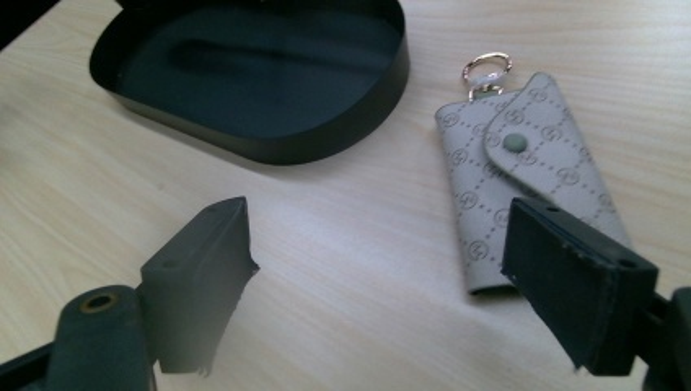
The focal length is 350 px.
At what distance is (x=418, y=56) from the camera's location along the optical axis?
0.24 m

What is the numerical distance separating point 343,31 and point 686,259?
24.4 cm

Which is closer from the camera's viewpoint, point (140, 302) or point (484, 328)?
point (140, 302)

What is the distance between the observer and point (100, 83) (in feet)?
0.97

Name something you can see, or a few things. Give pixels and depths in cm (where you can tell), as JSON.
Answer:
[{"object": "metal ring", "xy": [488, 79]}, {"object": "black oval metal tray", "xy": [269, 74], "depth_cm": 27.3}]

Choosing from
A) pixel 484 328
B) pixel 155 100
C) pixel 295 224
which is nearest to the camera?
pixel 484 328

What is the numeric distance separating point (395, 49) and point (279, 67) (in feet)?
0.29

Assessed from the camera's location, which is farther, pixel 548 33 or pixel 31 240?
pixel 31 240

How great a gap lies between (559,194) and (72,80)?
44.3 centimetres

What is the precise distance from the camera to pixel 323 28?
0.28m

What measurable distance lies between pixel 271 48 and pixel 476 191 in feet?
0.69

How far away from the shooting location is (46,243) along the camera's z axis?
25.3 centimetres

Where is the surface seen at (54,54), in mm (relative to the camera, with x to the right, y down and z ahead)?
(-331, -162, 401)

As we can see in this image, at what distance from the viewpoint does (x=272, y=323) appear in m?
0.18

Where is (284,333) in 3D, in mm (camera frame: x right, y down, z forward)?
(-30, 69, 177)

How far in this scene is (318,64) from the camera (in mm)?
263

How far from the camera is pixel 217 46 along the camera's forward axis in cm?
31.3

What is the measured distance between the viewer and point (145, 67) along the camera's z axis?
0.33 m
